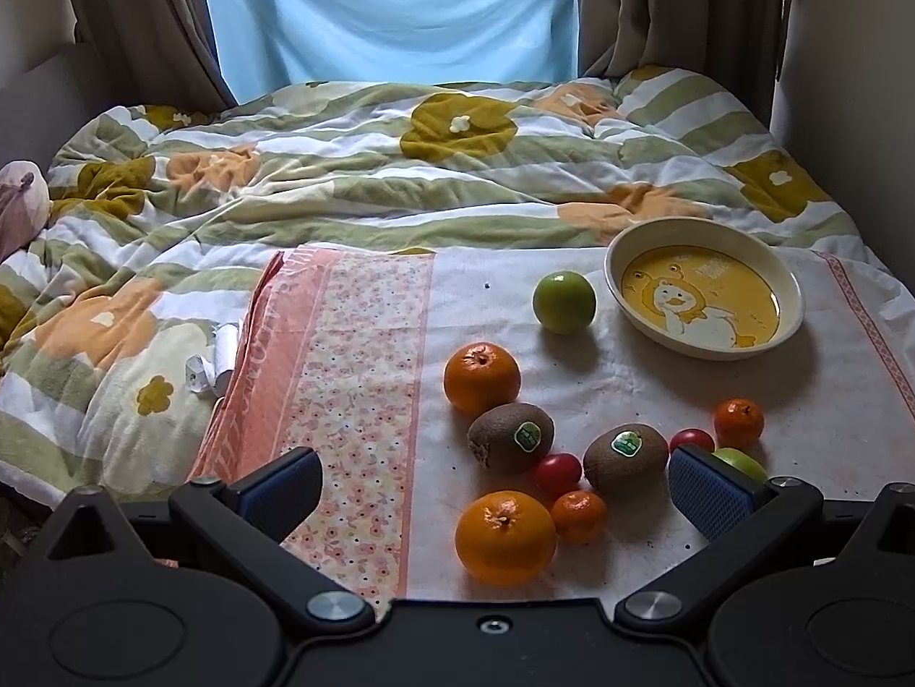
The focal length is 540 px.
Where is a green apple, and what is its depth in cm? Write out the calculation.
Location: (565, 298)
Edge pixels: (554, 272), (574, 332)
Span in the image = √((574 − 554)² + (332 − 272)²) = 63 px
Real span ≈ 5.5 cm
Distance from the camera = focal length × real span / span in the image = 540 × 5.5 / 63 = 47.1 cm
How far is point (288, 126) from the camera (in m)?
1.27
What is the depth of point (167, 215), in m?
1.00
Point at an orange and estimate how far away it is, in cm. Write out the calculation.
Location: (504, 536)
Edge pixels: (455, 538), (555, 538)
Span in the image = 555 − 455 = 100 px
Real span ≈ 6.1 cm
Distance from the camera = focal length × real span / span in the image = 540 × 6.1 / 100 = 32.9 cm
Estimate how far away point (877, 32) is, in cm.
87.5
